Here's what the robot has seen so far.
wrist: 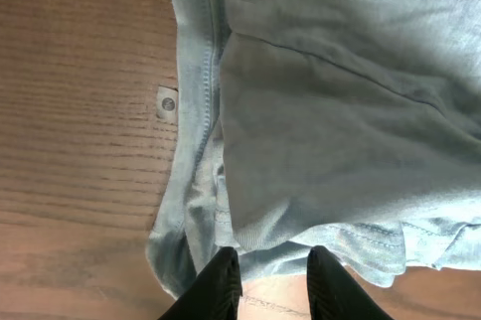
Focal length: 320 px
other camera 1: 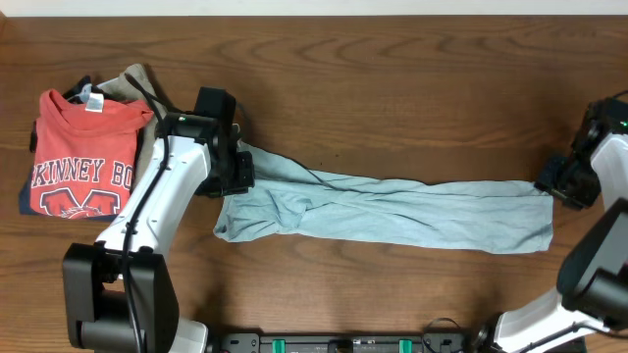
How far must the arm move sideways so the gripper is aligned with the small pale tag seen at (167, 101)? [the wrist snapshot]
0.051 m to the left to line up with the small pale tag seen at (167, 101).

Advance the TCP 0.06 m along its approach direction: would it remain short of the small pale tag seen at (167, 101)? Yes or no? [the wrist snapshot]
yes

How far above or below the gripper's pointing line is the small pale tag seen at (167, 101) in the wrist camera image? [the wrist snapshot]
Around 0.023 m up, I think.

